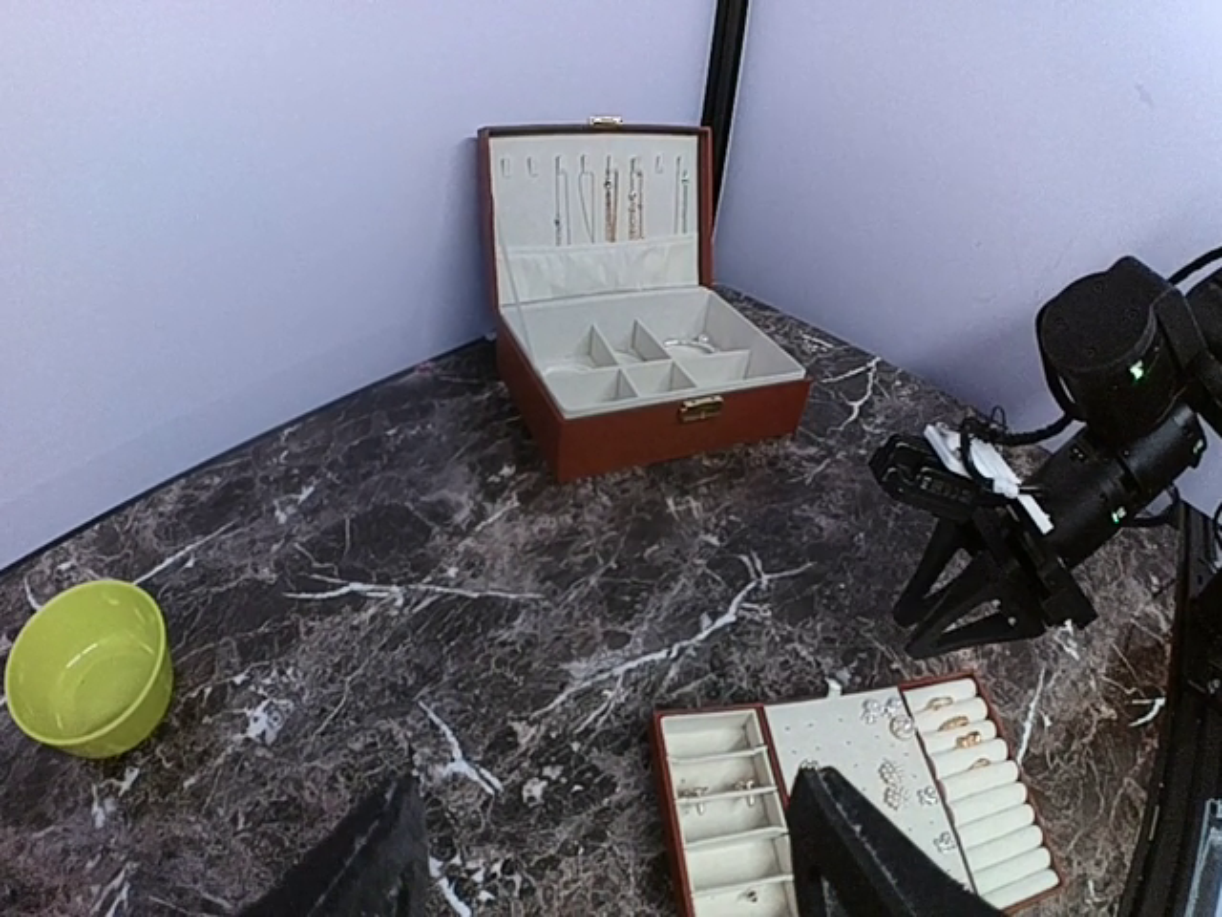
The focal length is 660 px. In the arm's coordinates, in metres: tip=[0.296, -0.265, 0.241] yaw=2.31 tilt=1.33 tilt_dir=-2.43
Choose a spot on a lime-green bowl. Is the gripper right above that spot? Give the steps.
Lime-green bowl: pixel (86, 669)
Going straight down, the gripper lands: below the image
Offset right in the image ≈ -0.303 m
Offset up in the image ≈ 0.125 m
Image right, in the arm's axes = (cos(yaw), sin(yaw)) = (cos(2.31), sin(2.31)) = (-0.674, 0.739)
Image up, in the arm's axes = (-sin(yaw), cos(yaw)) = (-0.739, -0.674)
Move = offset right · image right + offset up · image up = -0.303 · (-0.674, 0.739) + 0.125 · (-0.739, -0.674) = (0.112, -0.308) m
Target = tip + move = (0.296, -0.265) + (0.112, -0.308) = (0.408, -0.573) m
Length of the move = √(0.112² + (-0.308)²) = 0.328 m
Lined up (within 0.02 m)? 0.328 ≥ 0.02, so no
